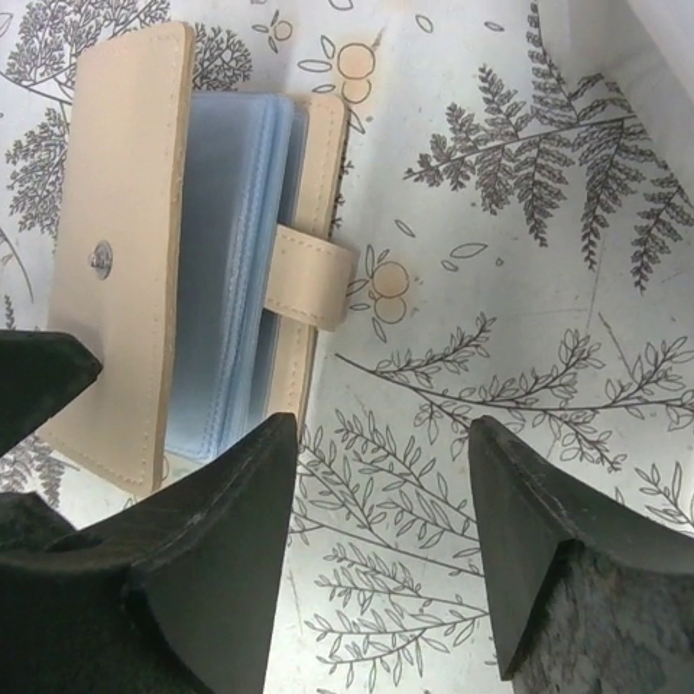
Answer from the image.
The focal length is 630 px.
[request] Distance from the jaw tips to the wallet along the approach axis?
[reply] 1.2 inches
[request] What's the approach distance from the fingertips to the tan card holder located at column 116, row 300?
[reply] 0.8 inches
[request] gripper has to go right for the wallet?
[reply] Nope
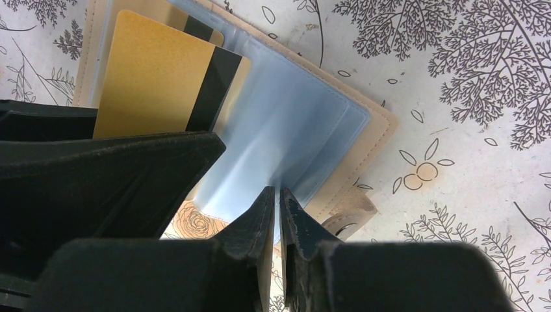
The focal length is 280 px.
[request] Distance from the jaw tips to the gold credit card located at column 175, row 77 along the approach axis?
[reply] 0.7 inches
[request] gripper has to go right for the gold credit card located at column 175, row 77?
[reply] Nope
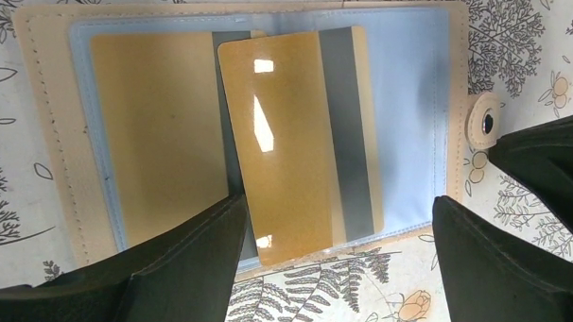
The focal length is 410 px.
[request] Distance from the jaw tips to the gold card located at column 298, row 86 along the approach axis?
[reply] 1.4 inches
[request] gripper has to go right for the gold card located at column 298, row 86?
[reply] Nope
